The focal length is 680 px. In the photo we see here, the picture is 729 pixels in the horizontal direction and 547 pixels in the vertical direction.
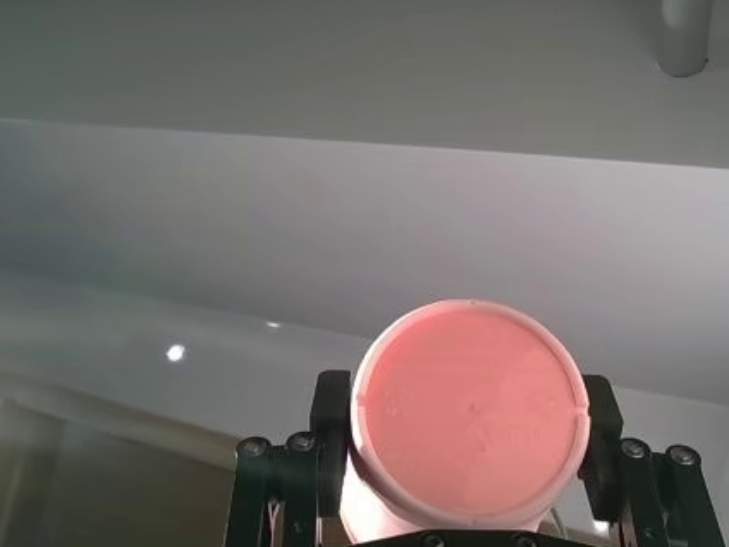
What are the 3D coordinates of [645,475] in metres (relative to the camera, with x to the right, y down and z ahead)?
(0.060, 0.043, 0.137)

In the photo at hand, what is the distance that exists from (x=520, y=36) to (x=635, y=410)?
629 mm

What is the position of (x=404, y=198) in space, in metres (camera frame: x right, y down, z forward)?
(0.052, -0.093, 0.857)

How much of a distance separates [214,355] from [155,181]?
1.676ft

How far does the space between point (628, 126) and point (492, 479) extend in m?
0.625

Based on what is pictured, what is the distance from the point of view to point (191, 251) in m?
1.248

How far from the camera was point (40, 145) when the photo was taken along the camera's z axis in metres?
1.106

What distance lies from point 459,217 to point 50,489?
3.955 feet

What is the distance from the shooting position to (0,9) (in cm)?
132.7

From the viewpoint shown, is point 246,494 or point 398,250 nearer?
point 246,494

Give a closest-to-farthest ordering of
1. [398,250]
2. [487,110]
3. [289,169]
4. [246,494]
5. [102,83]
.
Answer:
[246,494] < [487,110] < [289,169] < [398,250] < [102,83]

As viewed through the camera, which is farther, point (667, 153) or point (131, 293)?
point (131, 293)

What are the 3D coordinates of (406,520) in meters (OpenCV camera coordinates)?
(0.009, 0.052, 0.139)

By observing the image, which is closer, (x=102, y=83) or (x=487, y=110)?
(x=487, y=110)

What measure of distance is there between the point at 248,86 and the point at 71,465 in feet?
3.381

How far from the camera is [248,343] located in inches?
56.92

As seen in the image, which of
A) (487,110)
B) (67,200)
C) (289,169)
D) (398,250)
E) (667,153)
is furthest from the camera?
(67,200)

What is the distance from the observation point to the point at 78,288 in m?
1.692

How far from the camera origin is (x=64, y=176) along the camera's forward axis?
1172mm

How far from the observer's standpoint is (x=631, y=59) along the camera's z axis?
2.423 ft

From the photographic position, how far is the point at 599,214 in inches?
28.90

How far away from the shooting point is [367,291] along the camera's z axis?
1.129 m

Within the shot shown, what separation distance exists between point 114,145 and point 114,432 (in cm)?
75.1
